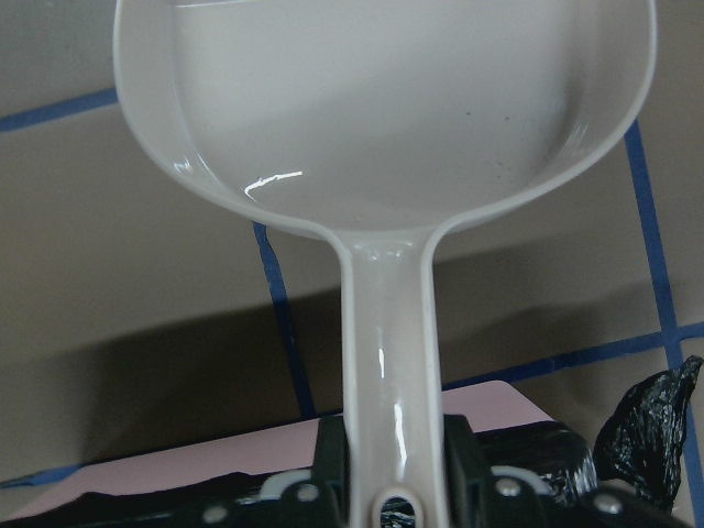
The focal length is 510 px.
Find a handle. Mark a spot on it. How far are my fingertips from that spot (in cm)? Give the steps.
Where the fingertips would meet: pixel (391, 448), depth ≈ 16.0 cm
Handle: pixel (389, 338), depth ≈ 15.5 cm
Forward = object depth − fingertip depth = 15.5 − 16.0 = -0.5 cm
Right of the fingertips ≈ -0.1 cm
Down from the fingertips ≈ -3.5 cm
Straight-line distance = √(forward² + right² + down²) = √((-0.5)² + (-0.1)² + (-3.5)²) = 3.5 cm
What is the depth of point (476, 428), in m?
0.24
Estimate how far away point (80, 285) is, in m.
0.33
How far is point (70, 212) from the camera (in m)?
0.33
